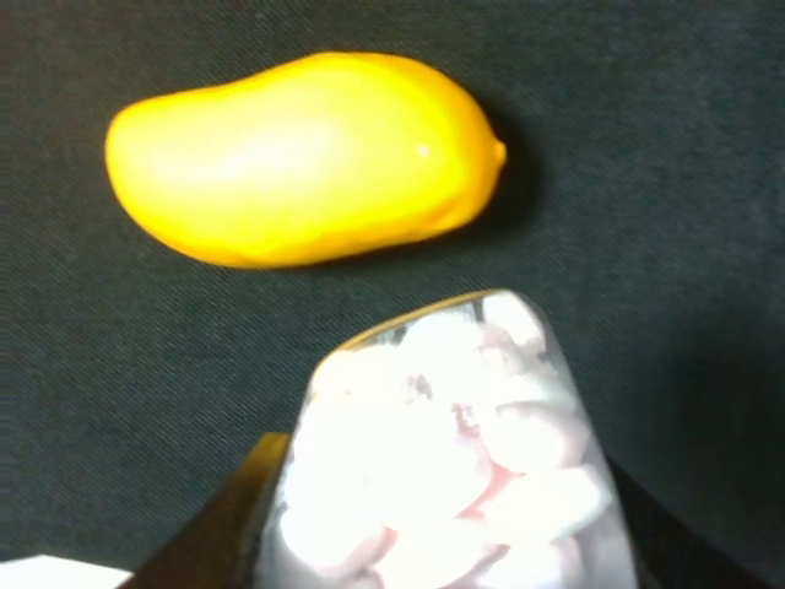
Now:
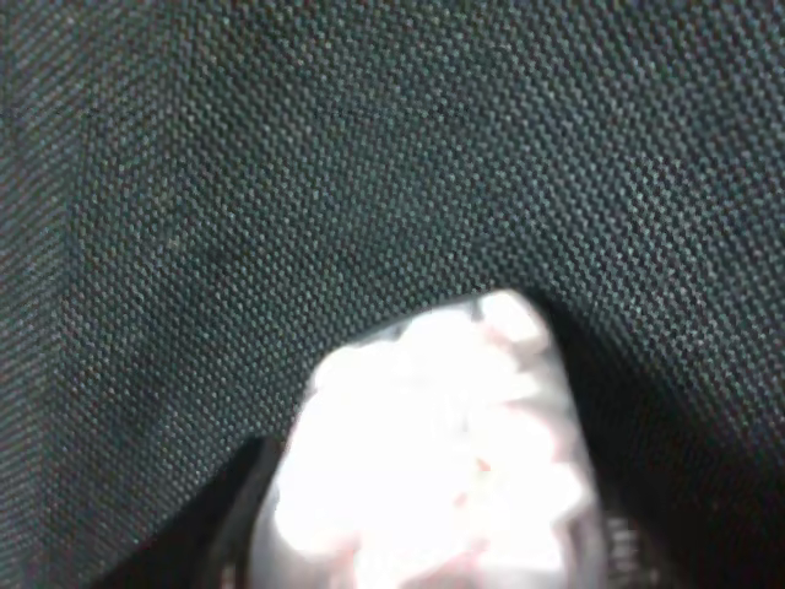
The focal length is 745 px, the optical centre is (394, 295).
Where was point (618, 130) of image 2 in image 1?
out of view
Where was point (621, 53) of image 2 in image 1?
out of view
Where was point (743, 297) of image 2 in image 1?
out of view
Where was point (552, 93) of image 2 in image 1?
out of view
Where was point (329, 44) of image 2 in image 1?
out of view
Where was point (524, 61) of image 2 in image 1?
out of view
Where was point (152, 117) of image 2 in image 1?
out of view
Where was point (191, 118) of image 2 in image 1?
out of view
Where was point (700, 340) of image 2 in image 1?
out of view
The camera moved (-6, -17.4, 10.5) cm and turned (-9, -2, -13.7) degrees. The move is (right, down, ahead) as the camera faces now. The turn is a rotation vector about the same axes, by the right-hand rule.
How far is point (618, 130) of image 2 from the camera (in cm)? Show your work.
Match in image 1: out of view, so can't triangulate
Estimated depth ≈ 11.9 cm
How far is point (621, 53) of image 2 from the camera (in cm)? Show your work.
Match in image 1: out of view, so can't triangulate
Estimated depth ≈ 11.5 cm
